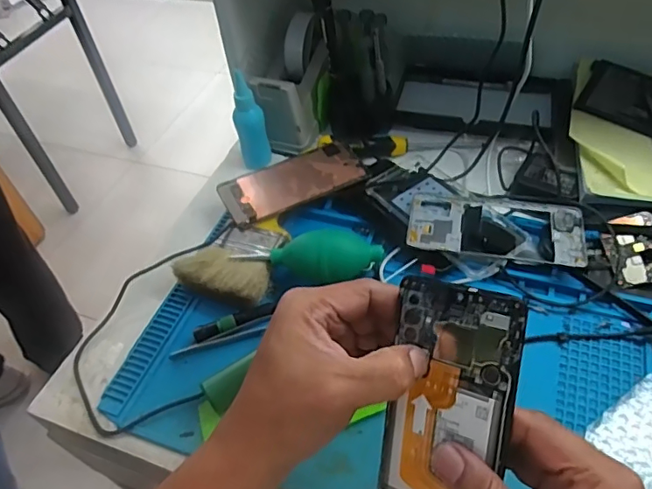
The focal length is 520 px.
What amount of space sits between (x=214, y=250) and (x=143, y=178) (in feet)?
4.214

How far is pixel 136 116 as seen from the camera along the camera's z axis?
197.4cm

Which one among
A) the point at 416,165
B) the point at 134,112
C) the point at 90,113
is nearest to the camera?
the point at 416,165

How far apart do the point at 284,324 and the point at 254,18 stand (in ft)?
1.414

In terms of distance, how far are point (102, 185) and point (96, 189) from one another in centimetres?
2.6

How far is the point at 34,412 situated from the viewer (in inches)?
17.56

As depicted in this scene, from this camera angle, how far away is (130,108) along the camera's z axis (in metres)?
1.971

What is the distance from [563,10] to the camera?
0.732 metres

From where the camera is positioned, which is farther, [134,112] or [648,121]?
[134,112]

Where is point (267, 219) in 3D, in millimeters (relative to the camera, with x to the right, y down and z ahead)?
(-61, -26, 542)

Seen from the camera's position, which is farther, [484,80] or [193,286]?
[484,80]

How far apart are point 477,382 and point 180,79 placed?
85.78 inches

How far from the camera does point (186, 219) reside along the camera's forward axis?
58.5cm

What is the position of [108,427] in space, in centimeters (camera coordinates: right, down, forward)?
(-18.1, 15.2, 43.8)

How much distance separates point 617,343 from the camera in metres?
0.440

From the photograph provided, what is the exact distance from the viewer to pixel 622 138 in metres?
0.541

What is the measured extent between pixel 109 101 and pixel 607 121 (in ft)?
5.264

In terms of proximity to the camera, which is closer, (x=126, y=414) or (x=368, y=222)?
(x=126, y=414)

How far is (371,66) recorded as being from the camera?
1.927ft

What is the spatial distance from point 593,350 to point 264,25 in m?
0.491

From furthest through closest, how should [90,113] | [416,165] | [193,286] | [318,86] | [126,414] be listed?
1. [90,113]
2. [318,86]
3. [416,165]
4. [193,286]
5. [126,414]

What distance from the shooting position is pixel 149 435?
43.1 centimetres

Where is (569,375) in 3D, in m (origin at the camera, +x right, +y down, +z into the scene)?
(0.201, 0.109, 0.427)
